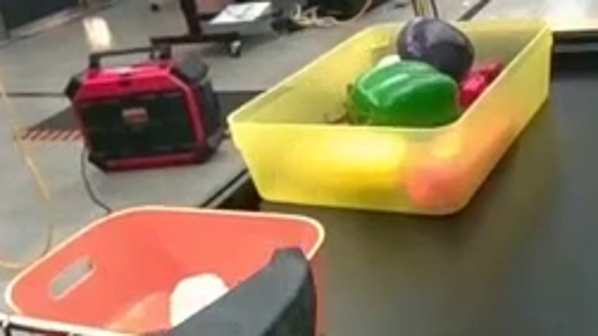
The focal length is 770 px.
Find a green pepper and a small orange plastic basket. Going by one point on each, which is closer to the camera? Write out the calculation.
Green pepper: at (401, 91), depth ~ 57.2 cm
Small orange plastic basket: at (98, 284), depth ~ 44.2 cm
Comparison: 44.2 < 57.2
Closer to the camera: small orange plastic basket
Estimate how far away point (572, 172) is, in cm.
54.6
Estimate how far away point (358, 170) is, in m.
0.530
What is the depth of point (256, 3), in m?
4.834
